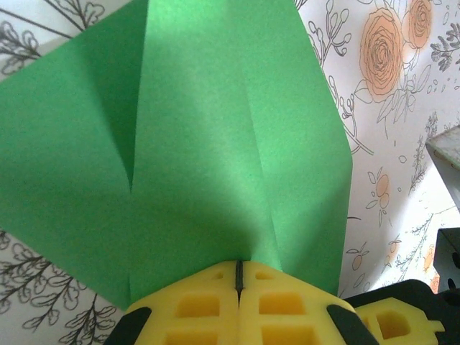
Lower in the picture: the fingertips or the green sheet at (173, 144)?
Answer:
The fingertips.
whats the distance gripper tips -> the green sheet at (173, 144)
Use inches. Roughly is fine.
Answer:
2 in.
